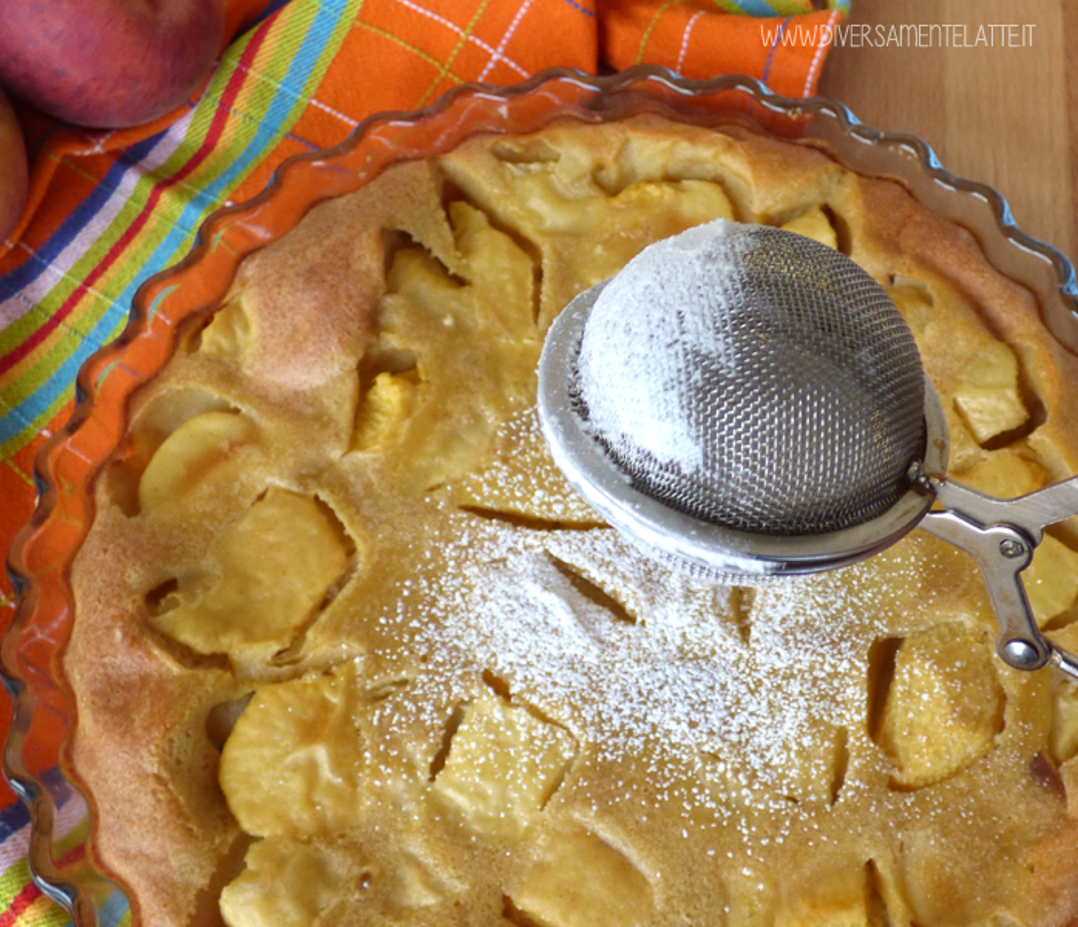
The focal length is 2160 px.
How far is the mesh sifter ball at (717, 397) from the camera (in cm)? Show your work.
Endpoints: (538, 412), (943, 414)
True size: about 7.3 cm
Apparent size = sqrt((943 - 538)^2 + (414 - 412)^2) = 405 px
Depth = focal length * true size / apparent size = 2160 * 7.3 / 405 = 38.9 cm
